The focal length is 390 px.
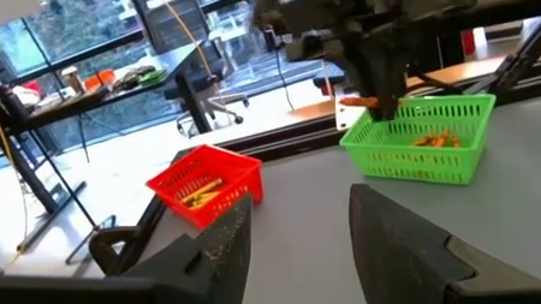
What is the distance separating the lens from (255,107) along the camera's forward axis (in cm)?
311.9

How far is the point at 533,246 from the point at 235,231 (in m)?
0.352

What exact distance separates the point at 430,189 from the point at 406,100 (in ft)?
0.445

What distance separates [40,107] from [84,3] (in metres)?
1.427

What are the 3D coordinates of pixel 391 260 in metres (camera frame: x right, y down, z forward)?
(0.024, 0.021, 0.079)

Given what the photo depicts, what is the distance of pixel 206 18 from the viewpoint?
10.221ft

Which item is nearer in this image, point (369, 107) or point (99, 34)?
point (369, 107)

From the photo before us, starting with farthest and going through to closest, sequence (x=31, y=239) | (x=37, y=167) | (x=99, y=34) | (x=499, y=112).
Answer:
(x=99, y=34), (x=37, y=167), (x=31, y=239), (x=499, y=112)

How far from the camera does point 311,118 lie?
2.190 ft

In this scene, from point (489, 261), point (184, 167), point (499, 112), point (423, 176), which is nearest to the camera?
point (489, 261)

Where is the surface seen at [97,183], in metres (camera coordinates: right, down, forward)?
(-1.344, 0.242, 2.981)

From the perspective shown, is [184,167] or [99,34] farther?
[99,34]

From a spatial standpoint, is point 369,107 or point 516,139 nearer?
point 369,107

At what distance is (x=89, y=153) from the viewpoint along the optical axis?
3.648 meters

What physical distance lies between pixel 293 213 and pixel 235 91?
117.08 inches

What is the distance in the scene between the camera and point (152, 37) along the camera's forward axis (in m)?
3.217

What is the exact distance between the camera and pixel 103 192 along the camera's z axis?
2.797 m

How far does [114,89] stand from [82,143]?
6.610ft

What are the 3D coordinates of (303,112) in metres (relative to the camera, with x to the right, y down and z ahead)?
(0.060, -0.074, 0.720)

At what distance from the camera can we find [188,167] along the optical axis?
1.990 feet

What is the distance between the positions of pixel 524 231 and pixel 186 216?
374 millimetres

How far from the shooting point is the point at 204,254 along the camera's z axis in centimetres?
6.8

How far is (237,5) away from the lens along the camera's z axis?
122.00 inches
